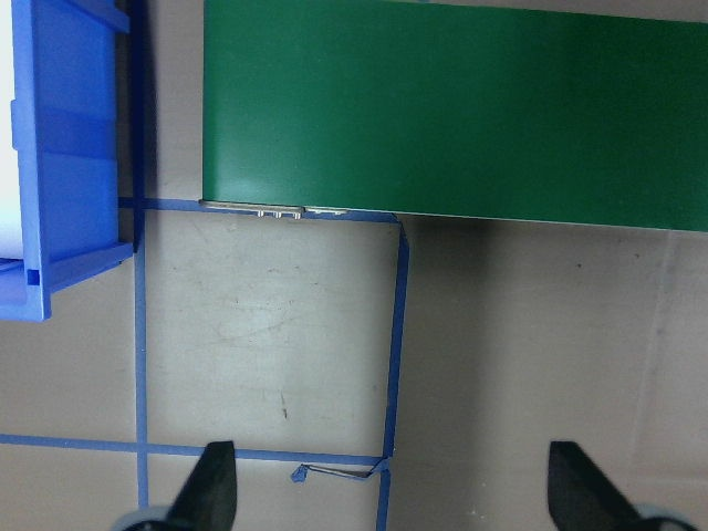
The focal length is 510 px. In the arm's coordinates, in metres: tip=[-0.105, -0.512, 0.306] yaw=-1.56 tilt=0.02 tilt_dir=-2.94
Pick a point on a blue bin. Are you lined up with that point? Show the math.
Blue bin: at (62, 38)
Where the gripper would land: (371, 285)
Offset right in the image ≈ -0.210 m
Offset up in the image ≈ 0.193 m
Image right, in the arm's axes = (cos(yaw), sin(yaw)) = (cos(-1.56), sin(-1.56)) = (0.011, -1.000)
Image up, in the arm's axes = (-sin(yaw), cos(yaw)) = (1.000, 0.011)
Move = offset right · image right + offset up · image up = -0.210 · (0.011, -1.000) + 0.193 · (1.000, 0.011) = (0.191, 0.212) m
New position = tip + move = (-0.105, -0.512) + (0.191, 0.212) = (0.086, -0.300) m
Length of the move = √(0.191² + 0.212²) = 0.285 m
Lined up (within 0.02 m)? 0.285 ≥ 0.02, so no
